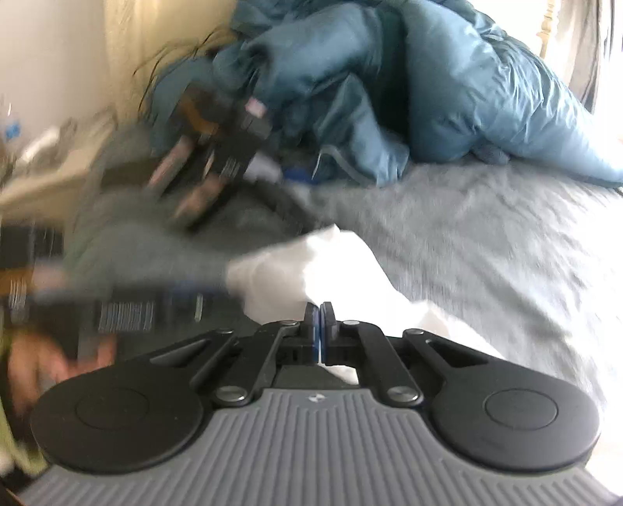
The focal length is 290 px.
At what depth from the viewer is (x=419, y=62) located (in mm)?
394

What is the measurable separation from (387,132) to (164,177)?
37.2cm

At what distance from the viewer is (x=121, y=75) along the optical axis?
0.577 meters

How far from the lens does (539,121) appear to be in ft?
1.492

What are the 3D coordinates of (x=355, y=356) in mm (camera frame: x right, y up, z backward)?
(13, -37, -88)

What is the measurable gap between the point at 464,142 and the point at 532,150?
0.220 m

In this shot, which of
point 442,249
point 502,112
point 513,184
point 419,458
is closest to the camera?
point 419,458

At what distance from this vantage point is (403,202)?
41.8cm

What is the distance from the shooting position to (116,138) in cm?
49.1

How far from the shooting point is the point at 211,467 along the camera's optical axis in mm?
34

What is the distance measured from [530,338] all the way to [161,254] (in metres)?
0.429

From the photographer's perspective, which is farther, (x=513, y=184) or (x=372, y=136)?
(x=513, y=184)

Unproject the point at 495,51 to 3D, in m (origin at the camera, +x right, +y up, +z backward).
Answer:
(0.382, 0.401, -0.434)

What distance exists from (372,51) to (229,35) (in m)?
0.356

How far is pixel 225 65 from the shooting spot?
446 mm

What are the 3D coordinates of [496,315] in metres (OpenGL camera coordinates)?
(0.207, -0.085, -0.281)

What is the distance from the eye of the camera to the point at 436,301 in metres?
0.291

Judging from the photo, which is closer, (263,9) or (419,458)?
(419,458)

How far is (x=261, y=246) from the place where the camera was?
32.7 cm

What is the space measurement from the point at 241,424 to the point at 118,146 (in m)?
0.603

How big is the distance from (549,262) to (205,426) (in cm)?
49.6

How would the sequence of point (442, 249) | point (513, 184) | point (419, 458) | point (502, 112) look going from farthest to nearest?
1. point (513, 184)
2. point (502, 112)
3. point (442, 249)
4. point (419, 458)

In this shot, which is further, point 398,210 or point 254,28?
point 254,28
